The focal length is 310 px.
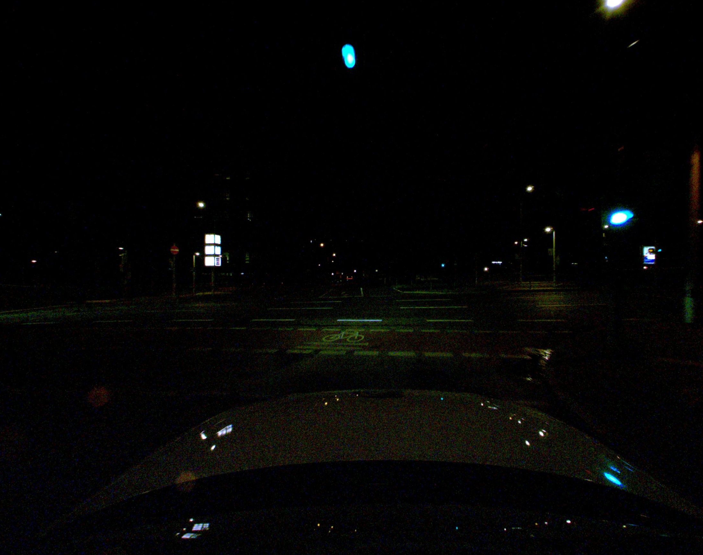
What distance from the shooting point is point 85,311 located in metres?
17.8

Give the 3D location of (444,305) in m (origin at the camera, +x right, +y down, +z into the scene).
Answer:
(4.22, 1.28, 13.82)

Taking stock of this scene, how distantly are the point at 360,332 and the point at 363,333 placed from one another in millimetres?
117

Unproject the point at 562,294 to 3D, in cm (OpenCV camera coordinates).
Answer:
(1157, 97, 1629)

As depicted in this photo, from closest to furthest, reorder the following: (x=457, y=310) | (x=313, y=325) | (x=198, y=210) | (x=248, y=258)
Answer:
(x=313, y=325)
(x=457, y=310)
(x=198, y=210)
(x=248, y=258)

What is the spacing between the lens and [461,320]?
32.9 ft

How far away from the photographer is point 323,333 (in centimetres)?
814

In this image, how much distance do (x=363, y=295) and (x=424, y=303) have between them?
6.92 meters

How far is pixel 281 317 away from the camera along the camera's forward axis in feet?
37.4

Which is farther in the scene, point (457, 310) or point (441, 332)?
point (457, 310)

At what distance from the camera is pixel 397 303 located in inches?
614

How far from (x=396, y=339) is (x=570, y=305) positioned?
9.98 metres

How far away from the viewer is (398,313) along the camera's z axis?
1183cm

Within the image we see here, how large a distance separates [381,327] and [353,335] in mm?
1425

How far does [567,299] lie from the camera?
14.5 meters

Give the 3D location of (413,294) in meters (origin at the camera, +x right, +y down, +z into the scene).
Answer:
(4.16, 1.10, 20.54)

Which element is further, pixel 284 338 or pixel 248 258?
pixel 248 258

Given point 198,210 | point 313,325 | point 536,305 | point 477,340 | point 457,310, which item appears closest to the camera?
point 477,340

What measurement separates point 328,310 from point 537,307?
344 inches

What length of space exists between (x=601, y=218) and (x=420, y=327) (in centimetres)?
502

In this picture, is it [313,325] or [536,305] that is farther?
[536,305]

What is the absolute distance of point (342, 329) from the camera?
28.9ft

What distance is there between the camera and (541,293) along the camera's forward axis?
17.4 meters
